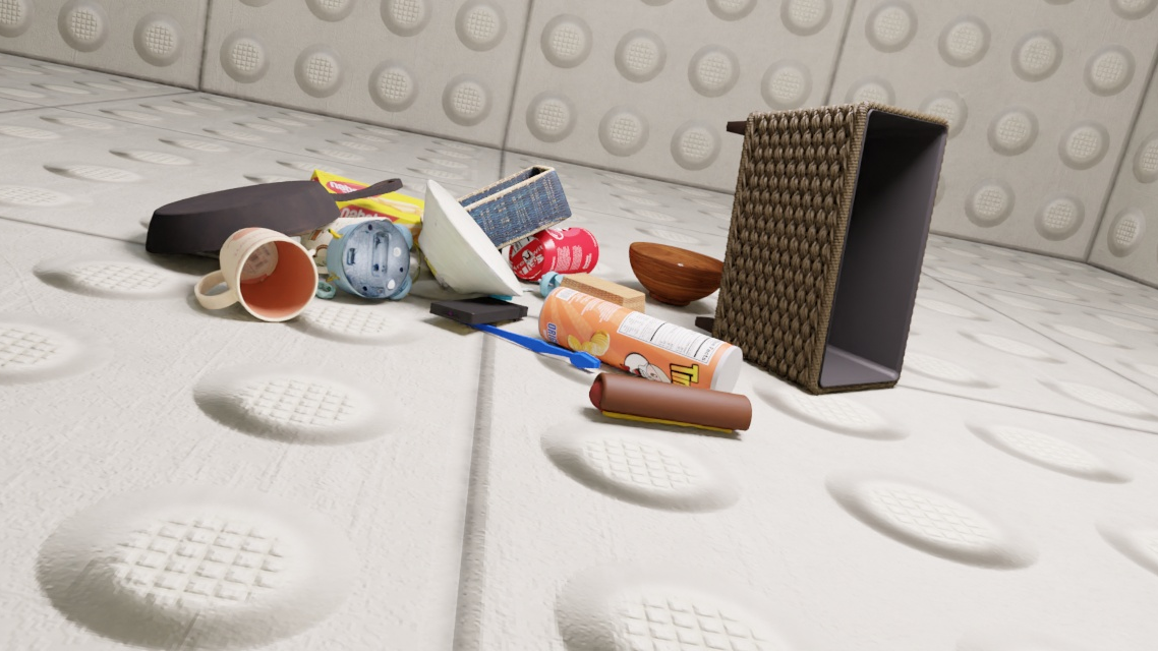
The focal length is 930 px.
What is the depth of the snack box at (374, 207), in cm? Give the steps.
Edges: (311, 178), (423, 213)
Real size across the view ≈ 17.0 cm
Apparent size = √((423 − 311)² + (213 − 178)²) = 117 px
Depth = focal length × real size ÷ apparent size = 930 × 17.0 ÷ 117 = 135.1 cm
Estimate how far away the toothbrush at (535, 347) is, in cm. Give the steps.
Edges: (474, 324), (597, 370)
Real size across the view ≈ 14.0 cm
Apparent size = √((597 − 474)² + (370 − 324)²) = 131 px
Depth = focal length × real size ÷ apparent size = 930 × 14.0 ÷ 131 = 99.4 cm
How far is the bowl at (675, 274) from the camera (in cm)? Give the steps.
Edges: (629, 260), (721, 278)
Real size across the view ≈ 13.5 cm
Apparent size = √((721 − 629)² + (278 − 260)²) = 94 px
Depth = focal length × real size ÷ apparent size = 930 × 13.5 ÷ 94 = 133.6 cm
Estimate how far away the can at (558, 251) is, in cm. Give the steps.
Edges: (508, 261), (598, 245)
Real size across the view ≈ 13.1 cm
Apparent size = √((598 − 508)² + (261 − 245)²) = 91 px
Depth = focal length × real size ÷ apparent size = 930 × 13.1 ÷ 91 = 133.9 cm
